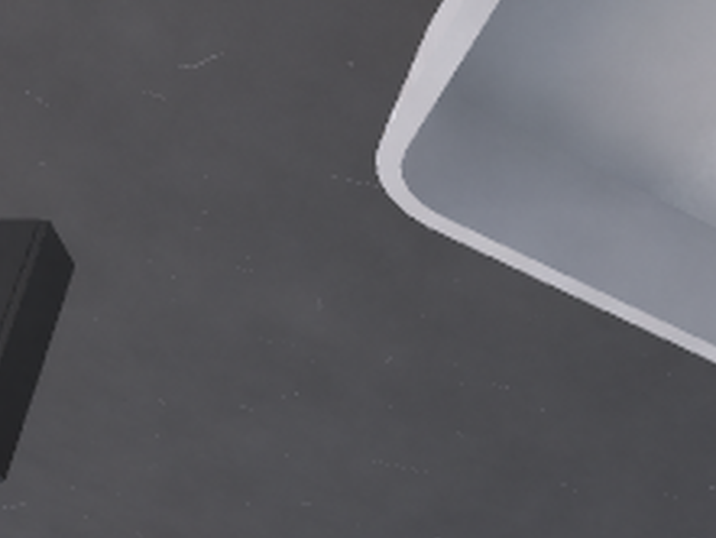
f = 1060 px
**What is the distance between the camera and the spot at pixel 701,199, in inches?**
About 9.8 inches from the camera.

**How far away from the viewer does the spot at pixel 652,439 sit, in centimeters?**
Its depth is about 34.5 centimeters.

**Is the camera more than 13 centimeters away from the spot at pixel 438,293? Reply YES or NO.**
YES

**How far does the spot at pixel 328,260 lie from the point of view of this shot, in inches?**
Roughly 12.6 inches from the viewpoint.

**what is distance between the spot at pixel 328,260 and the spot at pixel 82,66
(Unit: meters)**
I get 0.088 meters.

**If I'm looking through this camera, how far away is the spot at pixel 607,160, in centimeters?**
The spot at pixel 607,160 sits about 24.8 centimeters away.

